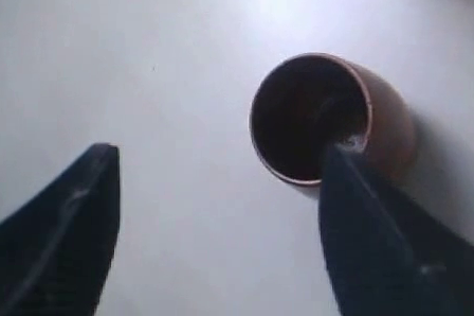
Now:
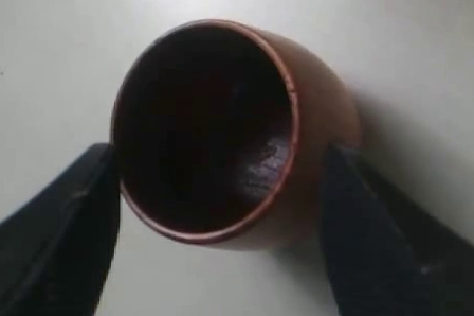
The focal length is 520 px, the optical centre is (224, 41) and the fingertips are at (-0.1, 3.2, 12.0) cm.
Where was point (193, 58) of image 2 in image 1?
[302, 76]
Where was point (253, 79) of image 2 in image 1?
[341, 95]
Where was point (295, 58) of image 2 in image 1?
[374, 84]
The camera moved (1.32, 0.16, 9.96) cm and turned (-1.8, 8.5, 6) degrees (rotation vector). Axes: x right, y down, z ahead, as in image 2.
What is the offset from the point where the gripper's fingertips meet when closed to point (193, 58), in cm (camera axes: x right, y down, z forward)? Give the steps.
In image 1: (302, 76)
Lens distortion: small
Corrected for the turn = (302, 76) rotated by (1.8, -8.5, -6) degrees = (227, 55)
Disparity in x = 227 - 193 = 34 px
Pixels from centre = 227 - 224 = 3 px
Depth = (focal length × move right - pixels from centre × move ahead) / disparity = (520 × 1.32 - 3 × 9.96) / 34 = (686.4 - 29.88) / 34 = 656.52 / 34 = 19.3 cm
Right of the camera = (x - centre x) × depth / focal length = (193 - 224) × 19.3 / 520 = -1.2 cm
Down from the camera = (y - centre y) × depth / focal length = (58 - 41) × 19.3 / 520 = 0.6 cm
From the fingertips = (right, down, depth) - fingertips = (-1.2, 0.6, 19.3) - (-0.1, 3.2, 12.0) = (-1.1, -2.6, 7.3) cm
Would the fingertips close on that exact spot? no
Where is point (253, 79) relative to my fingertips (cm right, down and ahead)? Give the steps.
In image 1: (341, 95)
Lens distortion: small, but the parallax is too slight for a reliable depth
Depth ≈ 20.9 cm
Right of the camera = (x - centre x) × depth / focal length = (253 - 224) × 20.9 / 520 = 1.2 cm
Down from the camera = (y - centre y) × depth / focal length = (79 - 41) × 20.9 / 520 = 1.5 cm
From the fingertips = (right, down, depth) - fingertips = (1.2, 1.5, 20.9) - (-0.1, 3.2, 12.0) = (1.3, -1.7, 8.9) cm
Would the fingertips close on that exact spot? no
